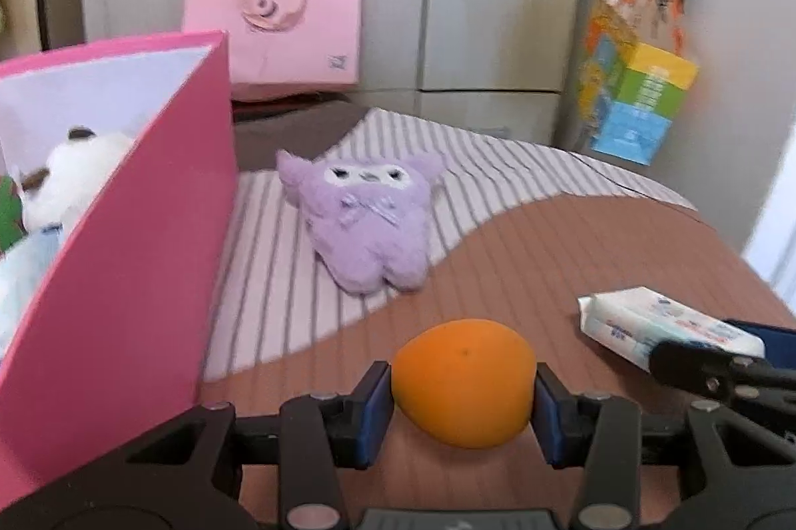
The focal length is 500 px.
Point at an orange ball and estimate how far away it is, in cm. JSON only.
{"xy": [463, 380], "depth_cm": 12.6}
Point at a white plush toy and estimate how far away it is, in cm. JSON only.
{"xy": [56, 194], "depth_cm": 18.9}
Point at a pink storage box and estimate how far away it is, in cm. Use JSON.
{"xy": [104, 359], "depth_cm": 9.8}
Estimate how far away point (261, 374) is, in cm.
20.1
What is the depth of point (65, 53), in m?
0.234
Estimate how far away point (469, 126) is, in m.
1.110
